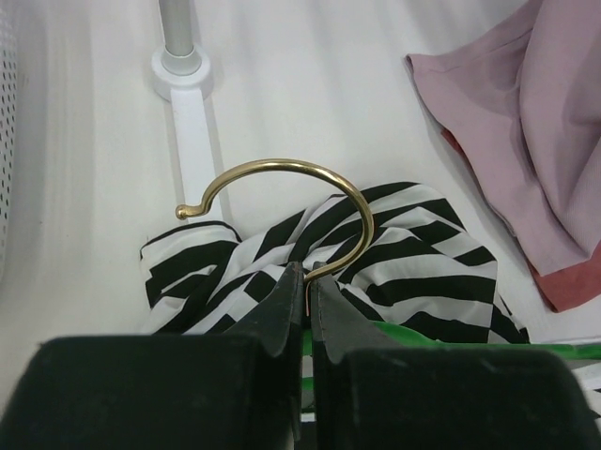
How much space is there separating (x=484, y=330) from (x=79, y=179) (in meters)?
0.36

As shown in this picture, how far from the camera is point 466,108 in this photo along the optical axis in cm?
40.6

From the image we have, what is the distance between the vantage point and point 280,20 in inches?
16.70

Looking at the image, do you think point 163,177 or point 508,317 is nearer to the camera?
point 508,317

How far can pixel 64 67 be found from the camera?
34.9 cm

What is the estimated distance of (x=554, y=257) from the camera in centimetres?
35.5

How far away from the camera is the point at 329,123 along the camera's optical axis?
0.39m

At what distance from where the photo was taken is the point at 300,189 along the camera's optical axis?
353mm

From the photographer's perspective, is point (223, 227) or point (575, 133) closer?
point (223, 227)

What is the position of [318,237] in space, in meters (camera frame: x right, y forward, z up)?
(0.011, 0.297, -0.010)

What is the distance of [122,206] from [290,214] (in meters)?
0.15

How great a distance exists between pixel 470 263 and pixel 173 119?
11.73 inches

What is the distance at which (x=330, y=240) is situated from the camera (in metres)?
0.30

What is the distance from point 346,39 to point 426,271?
29.7 centimetres

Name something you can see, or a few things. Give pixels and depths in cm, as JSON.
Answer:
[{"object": "counter", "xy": [309, 84], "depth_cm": 39.9}]

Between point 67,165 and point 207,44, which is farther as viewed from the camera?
point 207,44

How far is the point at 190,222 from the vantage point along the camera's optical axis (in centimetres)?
30.3

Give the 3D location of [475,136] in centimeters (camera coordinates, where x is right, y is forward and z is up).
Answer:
(17.8, 38.2, 9.4)
